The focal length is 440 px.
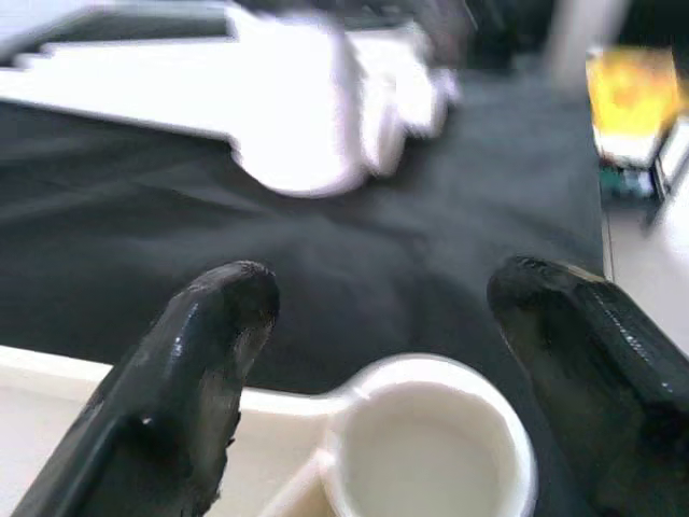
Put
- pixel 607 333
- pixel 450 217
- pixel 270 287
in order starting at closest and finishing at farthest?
pixel 607 333 < pixel 270 287 < pixel 450 217

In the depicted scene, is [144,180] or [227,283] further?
[144,180]

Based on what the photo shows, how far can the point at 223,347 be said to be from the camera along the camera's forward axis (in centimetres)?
7.2

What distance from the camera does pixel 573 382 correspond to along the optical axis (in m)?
0.073

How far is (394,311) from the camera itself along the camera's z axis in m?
0.237

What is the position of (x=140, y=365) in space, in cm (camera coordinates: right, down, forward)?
(-2.9, 1.5, 6.2)

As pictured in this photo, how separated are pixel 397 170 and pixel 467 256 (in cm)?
10.1

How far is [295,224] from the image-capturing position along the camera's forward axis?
296mm

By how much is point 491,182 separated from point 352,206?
10.1cm

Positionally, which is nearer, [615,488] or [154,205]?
[615,488]

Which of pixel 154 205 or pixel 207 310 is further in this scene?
pixel 154 205

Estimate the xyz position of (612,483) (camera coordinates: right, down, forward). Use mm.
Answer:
(40, 34, 66)

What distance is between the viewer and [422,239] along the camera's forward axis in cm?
27.6

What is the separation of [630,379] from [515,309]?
3.3cm

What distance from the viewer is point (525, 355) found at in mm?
90

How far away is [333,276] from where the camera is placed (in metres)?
0.261

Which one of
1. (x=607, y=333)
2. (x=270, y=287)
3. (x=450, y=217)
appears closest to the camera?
(x=607, y=333)

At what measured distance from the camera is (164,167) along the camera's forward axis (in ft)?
1.152

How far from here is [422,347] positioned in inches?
8.44

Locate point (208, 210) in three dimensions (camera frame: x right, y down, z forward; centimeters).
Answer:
(-9.9, -3.4, 31.3)

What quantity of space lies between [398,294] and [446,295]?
0.026 m

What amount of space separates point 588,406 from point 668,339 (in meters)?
0.016
